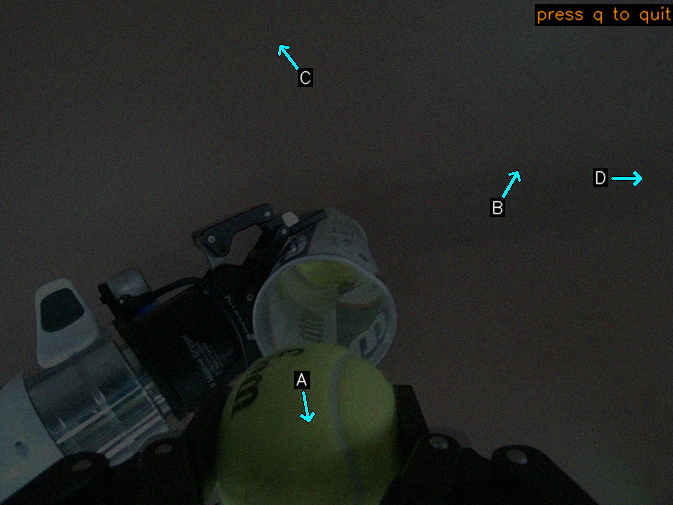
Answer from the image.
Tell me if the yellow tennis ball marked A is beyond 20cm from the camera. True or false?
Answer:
false
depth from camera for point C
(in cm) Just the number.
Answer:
39.8
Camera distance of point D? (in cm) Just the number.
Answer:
40.5
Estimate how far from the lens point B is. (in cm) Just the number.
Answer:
41.4
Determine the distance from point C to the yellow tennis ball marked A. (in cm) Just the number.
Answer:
38.2
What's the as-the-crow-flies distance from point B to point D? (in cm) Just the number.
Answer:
12.1
